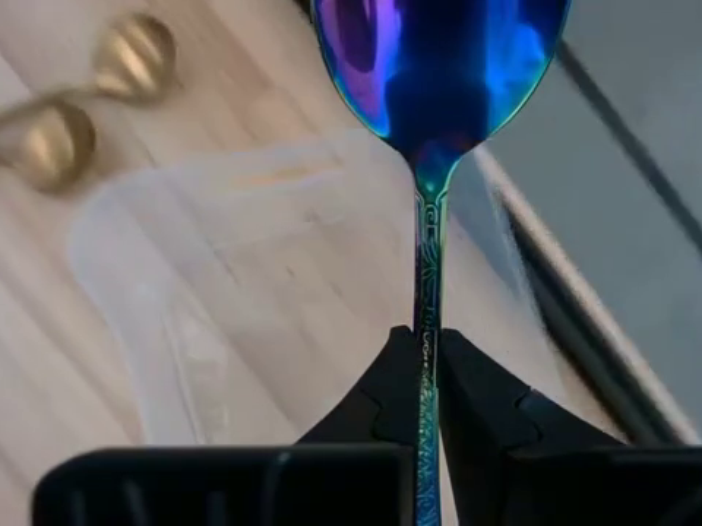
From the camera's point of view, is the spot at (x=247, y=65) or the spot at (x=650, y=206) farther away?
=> spot at (x=650, y=206)
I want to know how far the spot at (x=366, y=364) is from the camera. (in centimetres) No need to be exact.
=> 23
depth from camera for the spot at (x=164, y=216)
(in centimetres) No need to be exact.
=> 22
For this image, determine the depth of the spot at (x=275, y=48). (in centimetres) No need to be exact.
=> 25
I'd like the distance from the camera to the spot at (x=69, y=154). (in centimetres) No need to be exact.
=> 21
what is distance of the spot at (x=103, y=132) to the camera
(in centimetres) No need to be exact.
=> 23
